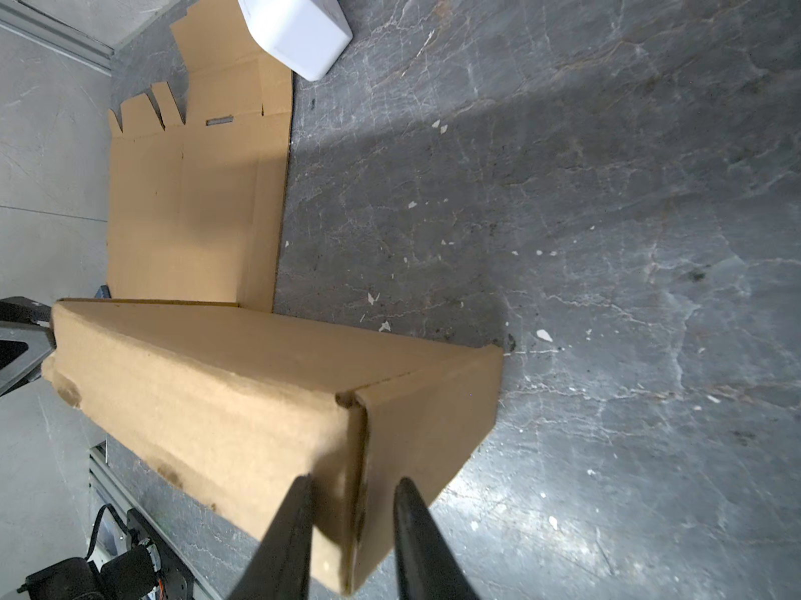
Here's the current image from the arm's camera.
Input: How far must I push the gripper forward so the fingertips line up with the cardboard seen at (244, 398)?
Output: 0.019 metres.
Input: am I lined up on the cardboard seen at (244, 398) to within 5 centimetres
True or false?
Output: True.
